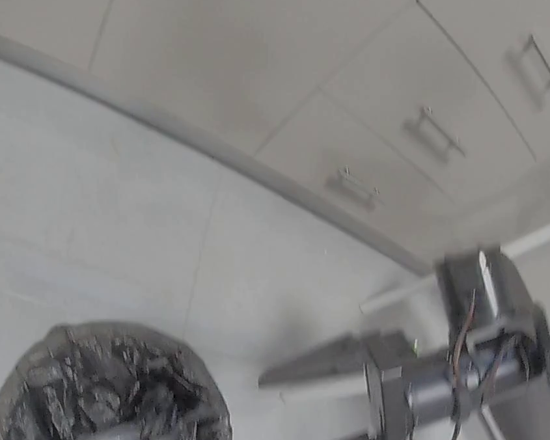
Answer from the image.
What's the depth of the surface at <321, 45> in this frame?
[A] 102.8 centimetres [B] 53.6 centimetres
B
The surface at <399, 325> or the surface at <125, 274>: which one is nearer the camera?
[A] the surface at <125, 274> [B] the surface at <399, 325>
A
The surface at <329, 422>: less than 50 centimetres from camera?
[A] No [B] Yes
A
